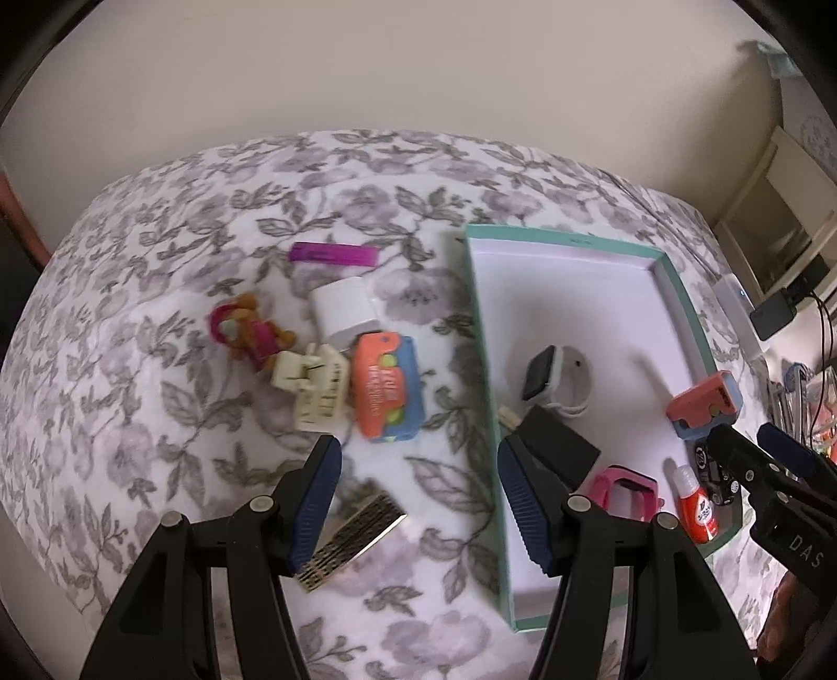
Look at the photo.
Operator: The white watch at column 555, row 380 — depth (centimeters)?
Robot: 18.3 centimeters.
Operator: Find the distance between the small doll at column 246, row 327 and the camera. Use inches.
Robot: 7.6 inches.
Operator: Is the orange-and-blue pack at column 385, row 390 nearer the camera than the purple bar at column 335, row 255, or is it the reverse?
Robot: The orange-and-blue pack.
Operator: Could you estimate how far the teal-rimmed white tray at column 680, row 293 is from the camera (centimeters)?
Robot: 24.1 centimeters.
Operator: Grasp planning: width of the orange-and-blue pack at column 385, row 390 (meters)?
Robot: 0.044 meters.
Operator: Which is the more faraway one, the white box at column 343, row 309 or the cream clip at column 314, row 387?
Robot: The white box.
